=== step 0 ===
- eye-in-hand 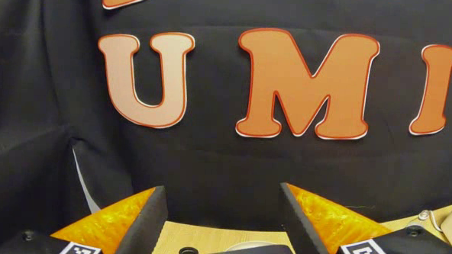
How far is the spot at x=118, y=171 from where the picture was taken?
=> Estimated at 90.9 cm.
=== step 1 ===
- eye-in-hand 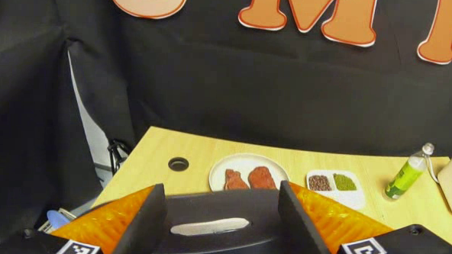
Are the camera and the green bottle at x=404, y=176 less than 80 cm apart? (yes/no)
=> Yes.
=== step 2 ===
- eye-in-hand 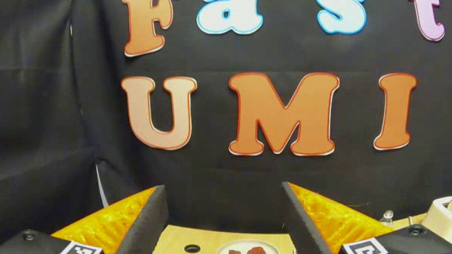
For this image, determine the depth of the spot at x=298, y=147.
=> Somewhere near 81.9 cm.
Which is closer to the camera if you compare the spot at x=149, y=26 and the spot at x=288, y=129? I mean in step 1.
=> That would be the spot at x=149, y=26.
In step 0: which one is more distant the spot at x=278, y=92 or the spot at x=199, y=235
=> the spot at x=199, y=235
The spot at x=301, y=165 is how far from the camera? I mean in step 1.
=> 68.6 cm.
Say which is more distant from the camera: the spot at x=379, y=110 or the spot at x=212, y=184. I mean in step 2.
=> the spot at x=212, y=184
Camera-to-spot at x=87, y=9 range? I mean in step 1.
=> The depth is 63.7 cm.
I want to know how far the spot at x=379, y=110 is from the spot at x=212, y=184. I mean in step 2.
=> Straight line: 68.9 cm.
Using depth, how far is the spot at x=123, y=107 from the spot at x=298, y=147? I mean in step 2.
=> They're about 72.1 cm apart.
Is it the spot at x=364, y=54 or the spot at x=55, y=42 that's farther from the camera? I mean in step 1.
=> I think the spot at x=55, y=42.
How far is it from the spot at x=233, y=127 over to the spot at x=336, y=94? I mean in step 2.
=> Somewhere around 38.0 cm.
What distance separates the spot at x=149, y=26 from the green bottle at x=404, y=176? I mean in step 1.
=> They're about 84.8 cm apart.
